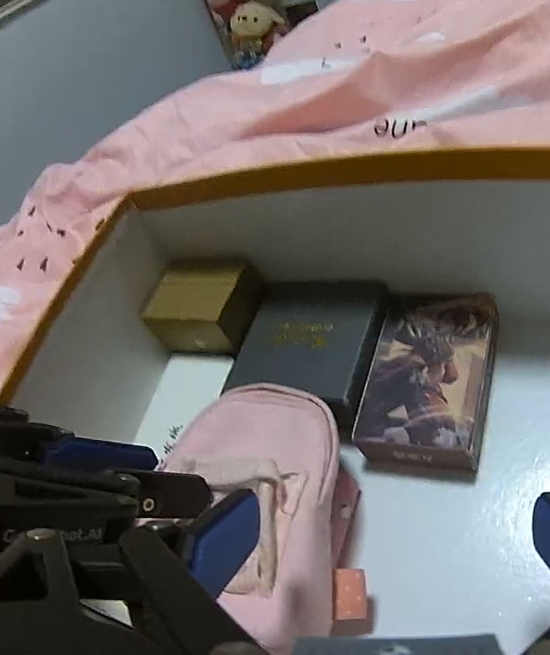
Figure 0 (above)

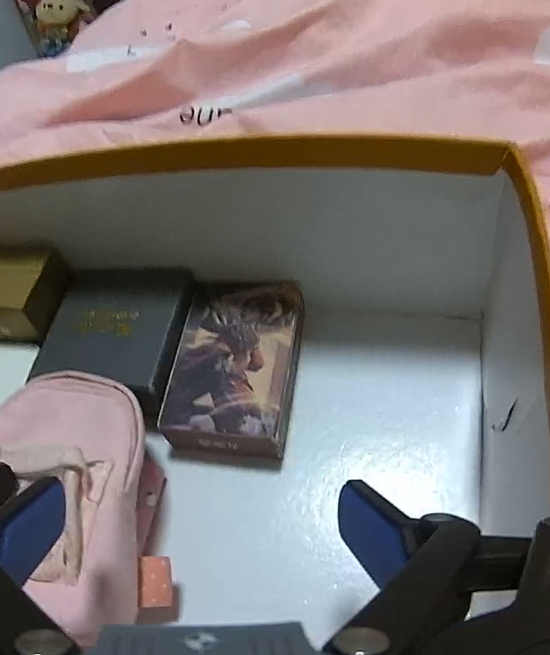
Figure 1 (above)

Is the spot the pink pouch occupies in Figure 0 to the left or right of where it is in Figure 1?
Right.

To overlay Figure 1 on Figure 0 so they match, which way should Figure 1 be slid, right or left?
Right.

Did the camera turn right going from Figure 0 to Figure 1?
Yes.

